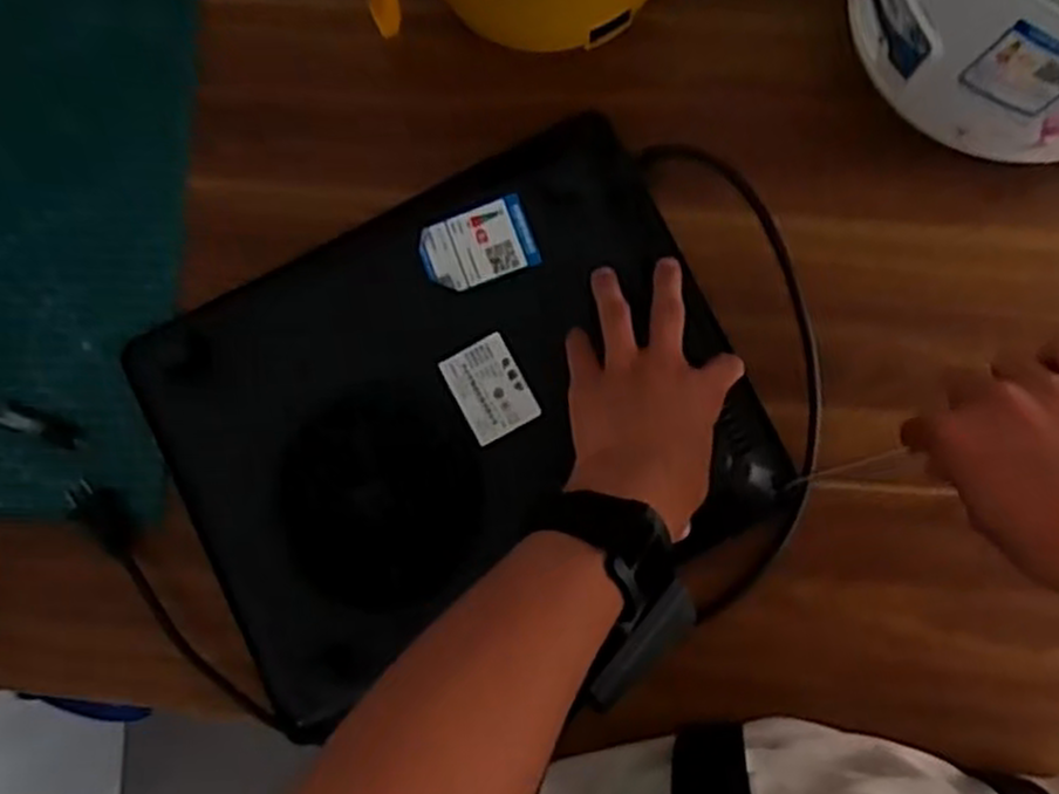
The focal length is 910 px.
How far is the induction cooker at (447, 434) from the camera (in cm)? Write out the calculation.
Edges: (186, 505), (683, 257)
Real size ≈ 33.2 cm
Size in pixels = √((683 - 186)² + (505 - 257)²) = 555 px
Depth = focal length · real size / size in pixels = 910 · 33.2 / 555 = 54.4 cm
